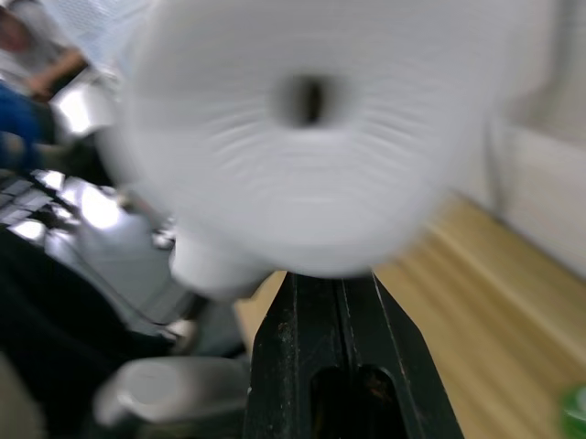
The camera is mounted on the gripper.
Q: Range to the spot at pixel x=293, y=149 in cm? Digits only.
A: 5.5
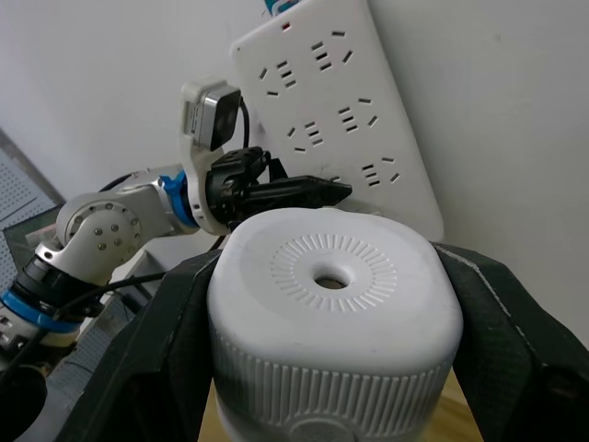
Q: Range to the spot at pixel x=139, y=174 in cm? Digits only.
A: 30.8
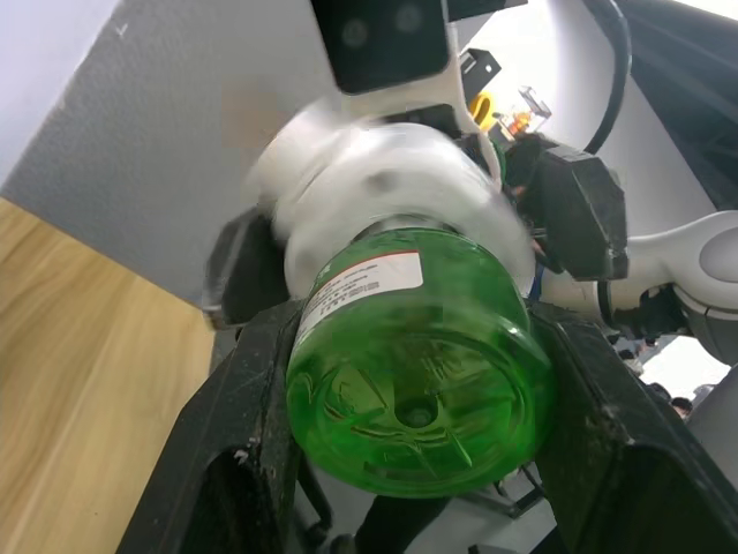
Q: Range to the spot at pixel x=112, y=487 in cm? Digits only.
A: 30.6
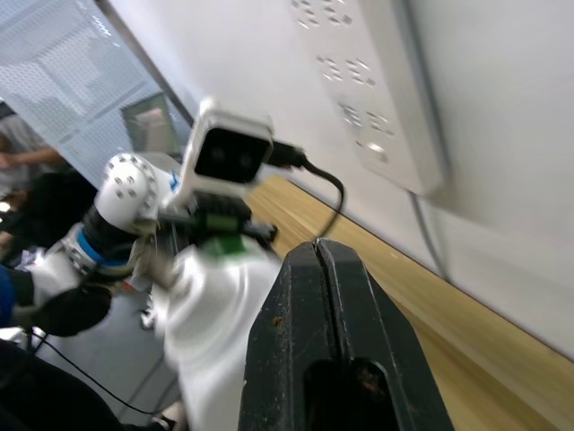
Q: Range to the spot at pixel x=61, y=48 in cm? Digits only.
A: 119.1
